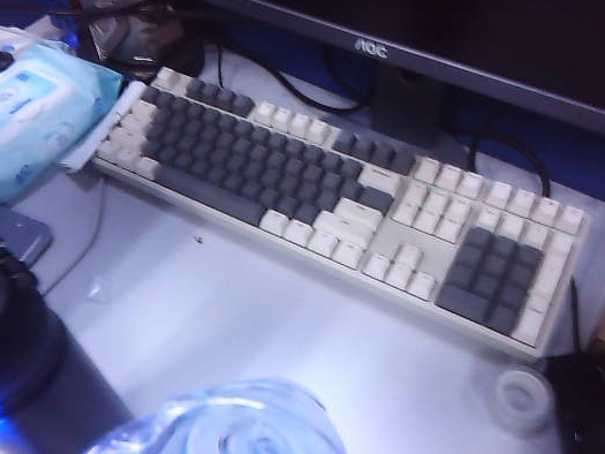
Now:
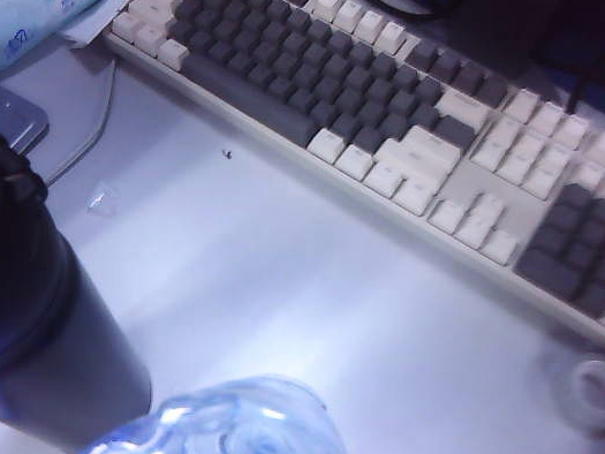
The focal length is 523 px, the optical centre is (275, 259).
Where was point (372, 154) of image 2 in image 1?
[311, 225]
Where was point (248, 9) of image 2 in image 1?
[203, 125]
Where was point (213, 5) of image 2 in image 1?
[175, 126]
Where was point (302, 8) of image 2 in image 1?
[245, 119]
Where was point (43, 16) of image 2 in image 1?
[42, 152]
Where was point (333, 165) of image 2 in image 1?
[281, 237]
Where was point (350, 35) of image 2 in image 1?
[286, 134]
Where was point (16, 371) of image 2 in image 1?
[27, 409]
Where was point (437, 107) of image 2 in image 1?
[359, 181]
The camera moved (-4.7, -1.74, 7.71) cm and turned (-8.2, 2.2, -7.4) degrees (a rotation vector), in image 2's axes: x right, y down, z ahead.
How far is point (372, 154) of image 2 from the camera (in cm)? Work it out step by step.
Match in image 1: (311, 225)
Lens distortion: small
Corrected for the turn = (311, 225) rotated by (8.2, -2.2, 7.4) degrees = (300, 153)
Disparity in x = 300 - 372 = -72 px
Pixels from centre = 300 - 275 = 25 px
Depth = (focal length · move right - pixels from centre · move ahead) / disparity = (523 · (-4.7) - 25 · 7.71) / (-72) = (-2458.1 - 192.75) / (-72) = -2650.85 / (-72) = 36.8 cm
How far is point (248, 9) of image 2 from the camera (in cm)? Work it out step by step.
Match in image 1: (203, 125)
Lens distortion: small
Corrected for the turn = (203, 125) rotated by (8.2, -2.2, 7.4) degrees = (202, 31)
Disparity in x = 202 - 248 = -46 px
Pixels from centre = 202 - 275 = -73 px
Depth = (focal length · move right - pixels from centre · move ahead) / disparity = (523 · (-4.7) - (-73) · 7.71) / (-46) = (-2458.1 - (-562.83)) / (-46) = -1895.27 / (-46) = 41.2 cm
